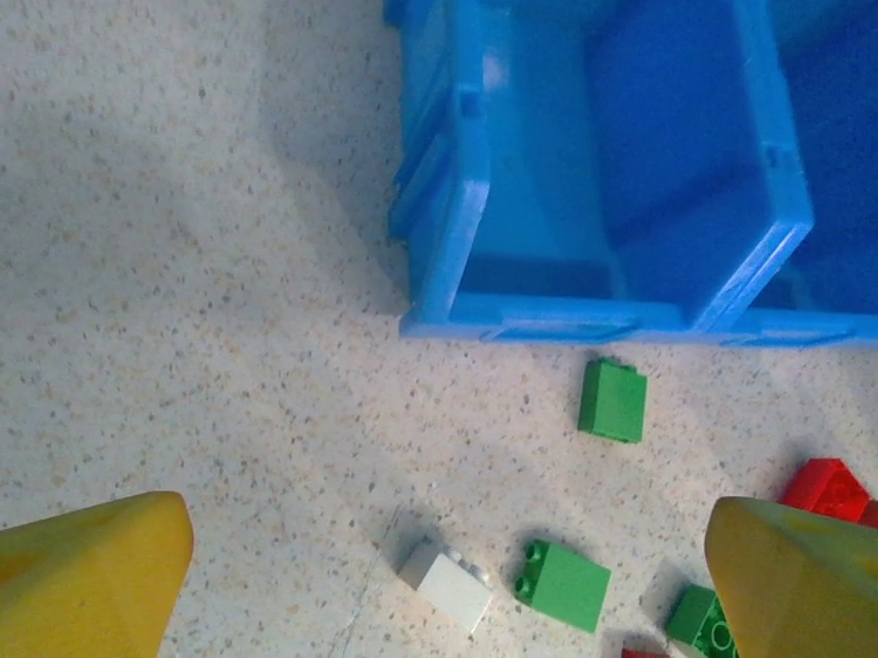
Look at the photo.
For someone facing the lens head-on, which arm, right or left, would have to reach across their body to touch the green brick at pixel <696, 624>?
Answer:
Right.
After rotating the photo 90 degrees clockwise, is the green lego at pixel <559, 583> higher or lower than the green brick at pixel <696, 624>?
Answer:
Higher.
